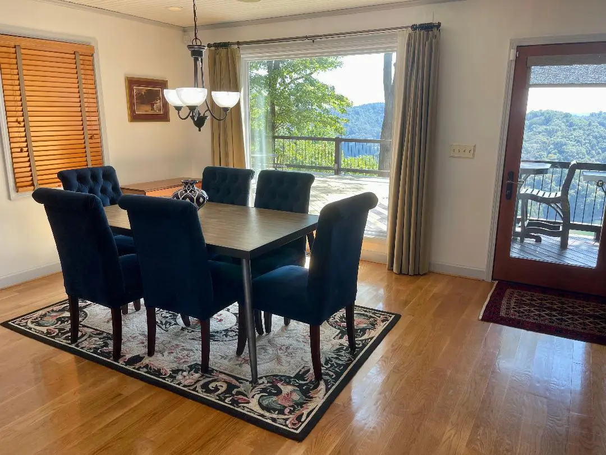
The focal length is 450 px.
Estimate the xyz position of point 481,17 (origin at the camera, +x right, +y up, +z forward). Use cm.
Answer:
(148, 174, 372)

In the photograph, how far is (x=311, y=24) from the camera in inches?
175

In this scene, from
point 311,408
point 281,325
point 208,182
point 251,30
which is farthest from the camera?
point 251,30

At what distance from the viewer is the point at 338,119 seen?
474 cm

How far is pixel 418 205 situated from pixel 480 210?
55 cm

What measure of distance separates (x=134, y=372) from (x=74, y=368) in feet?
1.21

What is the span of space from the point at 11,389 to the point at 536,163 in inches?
159

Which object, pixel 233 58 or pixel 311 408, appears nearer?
pixel 311 408

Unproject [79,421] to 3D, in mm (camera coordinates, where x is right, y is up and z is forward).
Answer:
(-1077, -933, 2158)

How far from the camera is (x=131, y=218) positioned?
2387 millimetres

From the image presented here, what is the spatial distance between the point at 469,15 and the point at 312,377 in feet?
10.5

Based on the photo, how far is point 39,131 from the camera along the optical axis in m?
3.91

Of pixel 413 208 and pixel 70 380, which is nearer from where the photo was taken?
pixel 70 380

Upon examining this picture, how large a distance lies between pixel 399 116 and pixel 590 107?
1.49 m

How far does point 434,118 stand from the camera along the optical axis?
395cm

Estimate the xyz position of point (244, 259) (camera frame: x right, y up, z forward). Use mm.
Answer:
(-304, -169, 2338)

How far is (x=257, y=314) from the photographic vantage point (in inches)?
117

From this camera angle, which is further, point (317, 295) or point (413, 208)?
point (413, 208)

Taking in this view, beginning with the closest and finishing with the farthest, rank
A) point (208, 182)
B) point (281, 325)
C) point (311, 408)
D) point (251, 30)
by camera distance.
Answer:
point (311, 408), point (281, 325), point (208, 182), point (251, 30)

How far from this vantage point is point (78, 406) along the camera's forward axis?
7.43 feet

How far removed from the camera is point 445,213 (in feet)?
13.7

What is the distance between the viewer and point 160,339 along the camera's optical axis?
9.72 feet

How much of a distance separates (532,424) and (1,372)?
2.86 metres
